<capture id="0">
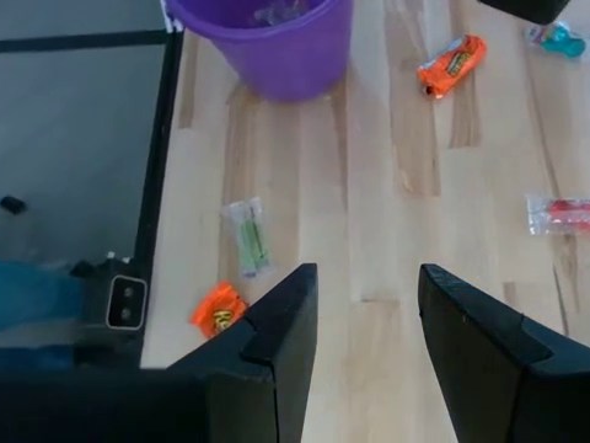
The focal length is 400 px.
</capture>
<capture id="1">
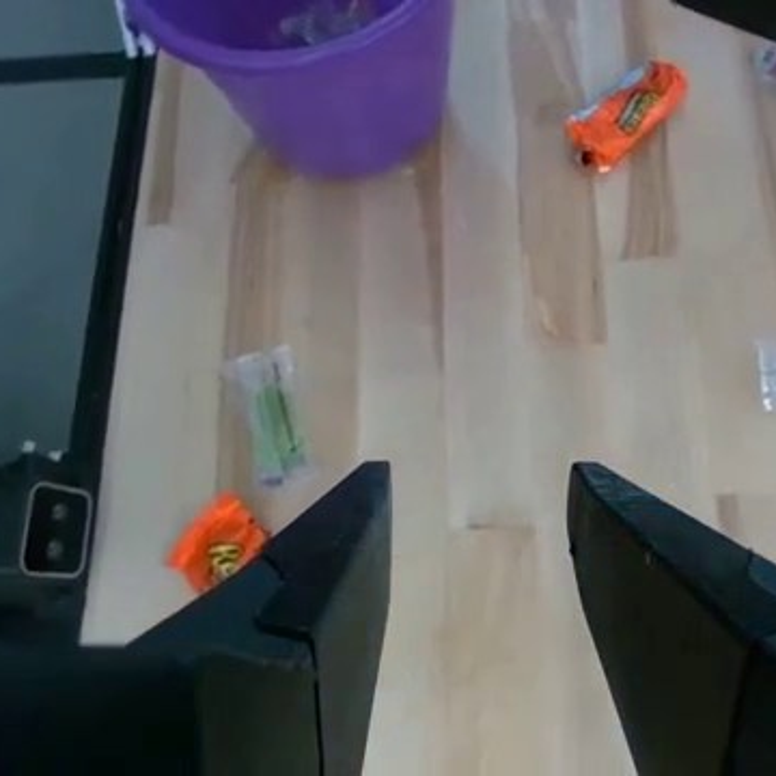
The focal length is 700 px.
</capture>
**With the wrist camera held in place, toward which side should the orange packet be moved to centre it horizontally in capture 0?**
left

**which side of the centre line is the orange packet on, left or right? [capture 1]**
right

